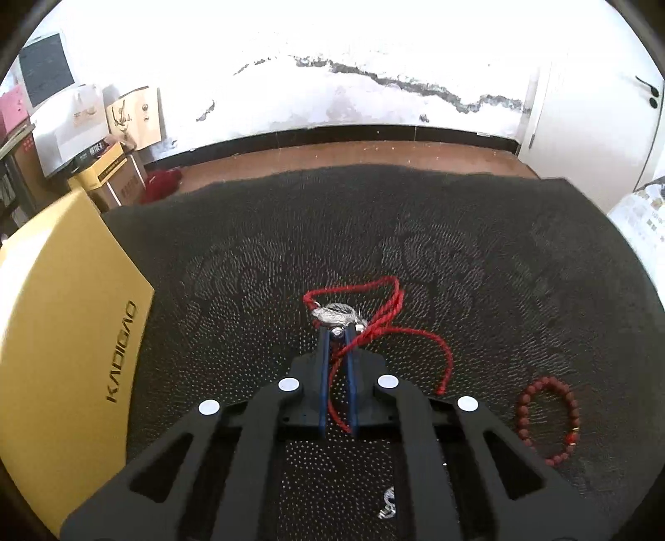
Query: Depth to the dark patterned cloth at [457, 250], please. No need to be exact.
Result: Looks like 0.20 m.
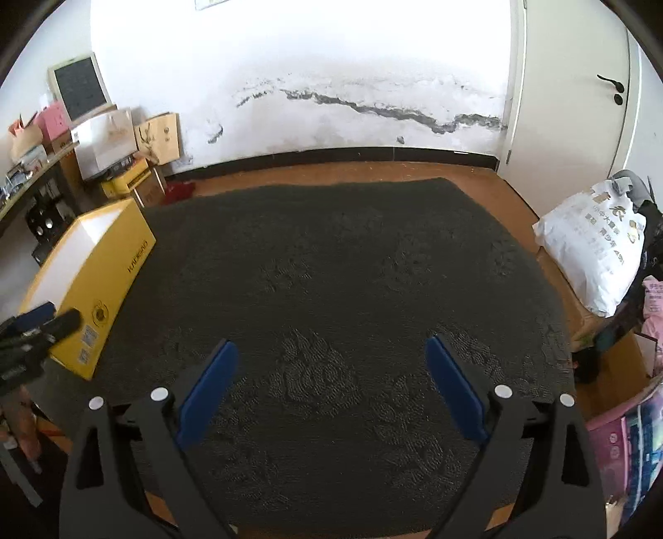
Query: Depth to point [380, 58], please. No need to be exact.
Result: Looks like 1.06 m.
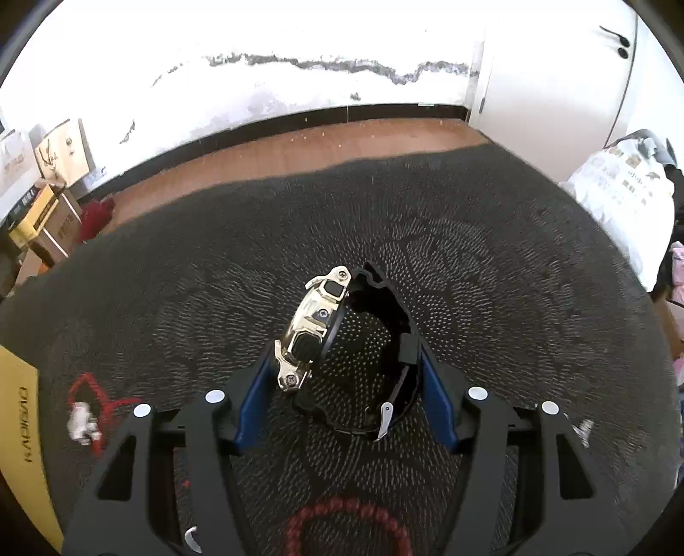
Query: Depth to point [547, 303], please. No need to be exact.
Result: Looks like 0.15 m.
